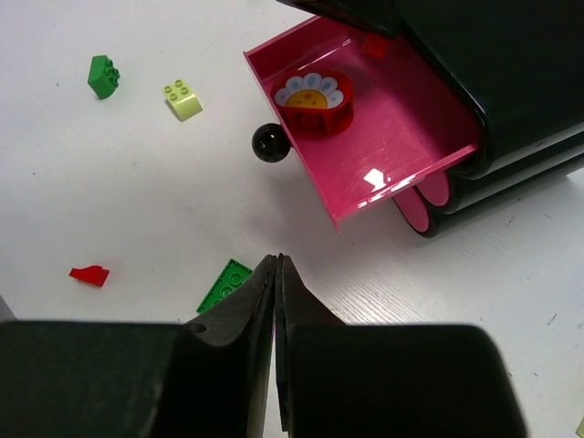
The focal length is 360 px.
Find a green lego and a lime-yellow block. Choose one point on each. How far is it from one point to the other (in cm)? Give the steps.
Green lego: at (104, 77), depth ≈ 47.1 cm
Lime-yellow block: at (185, 104), depth ≈ 45.5 cm
Offset in the image plane ≈ 12.2 cm
Depth offset = 47.1 - 45.5 = 1.6 cm
Straight-line distance = √(offset in the image plane² + depth offset²) = √(12.2² + 1.6²) = 12.3 cm
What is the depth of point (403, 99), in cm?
28.2
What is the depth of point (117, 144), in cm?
45.7
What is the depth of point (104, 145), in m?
0.458
